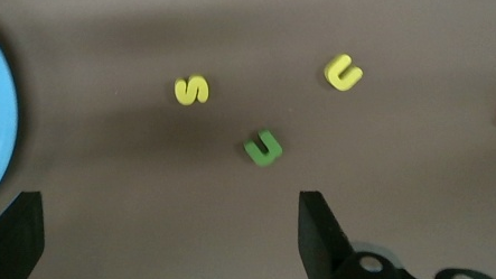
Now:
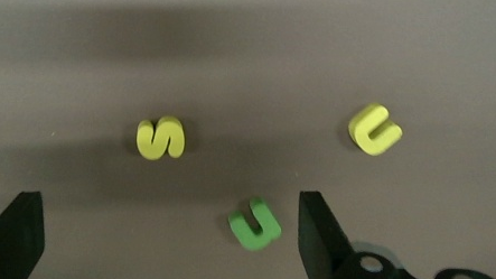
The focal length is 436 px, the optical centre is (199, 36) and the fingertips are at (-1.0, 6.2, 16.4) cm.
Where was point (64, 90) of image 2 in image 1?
[122, 61]
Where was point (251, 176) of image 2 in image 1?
[258, 113]
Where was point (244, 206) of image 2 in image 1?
[254, 135]
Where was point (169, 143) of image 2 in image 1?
[198, 92]
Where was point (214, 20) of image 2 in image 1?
[222, 5]
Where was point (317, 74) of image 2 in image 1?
[298, 36]
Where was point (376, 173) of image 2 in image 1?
[346, 103]
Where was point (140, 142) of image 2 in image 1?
[177, 93]
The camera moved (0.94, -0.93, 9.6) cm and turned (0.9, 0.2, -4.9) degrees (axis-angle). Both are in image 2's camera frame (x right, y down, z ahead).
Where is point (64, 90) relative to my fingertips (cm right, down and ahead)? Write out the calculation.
In image 1: (122, 61)
Lens distortion: small
Without the rotation = (122, 61) rotated by (-0.9, -0.2, 4.9) degrees = (118, 61)
Shift in x = 118 - 64 = 54 px
Pixels from centre = 118 - 199 = -81 px
Depth = (focal length × move right - pixels from centre × move ahead) / shift = (436 × 0.94 - (-81) × 9.6) / 54 = (409.84 - (-777.6)) / 54 = 1187.44 / 54 = 22.0 cm
Right of the camera = (x - centre x) × depth / focal length = (64 - 199) × 22.0 / 436 = -6.8 cm
Down from the camera = (y - centre y) × depth / focal length = (90 - 36) × 22.0 / 436 = 2.7 cm
From the fingertips = (right, down, depth) - fingertips = (-6.8, 2.7, 22.0) - (-1.0, 6.2, 16.4) = (-5.8, -3.5, 5.6) cm
Between the fingers? no
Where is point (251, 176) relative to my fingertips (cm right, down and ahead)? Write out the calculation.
In image 1: (258, 113)
Lens distortion: small
Without the rotation = (258, 113) rotated by (-0.9, -0.2, 4.9) degrees = (250, 125)
Shift in y = 125 - 176 = -51 px
Pixels from centre = 125 - 36 = 89 px
Depth = (focal length × move down - pixels from centre × move ahead) / shift = (436 × (-0.93) - 89 × 9.6) / (-51) = (-405.48 - 854.4) / (-51) = -1259.88 / (-51) = 24.7 cm
Right of the camera = (x - centre x) × depth / focal length = (251 - 199) × 24.7 / 436 = 2.9 cm
Down from the camera = (y - centre y) × depth / focal length = (176 - 36) × 24.7 / 436 = 7.9 cm
From the fingertips = (right, down, depth) - fingertips = (2.9, 7.9, 24.7) - (-1.0, 6.2, 16.4) = (3.9, 1.7, 8.3) cm
Between the fingers? no
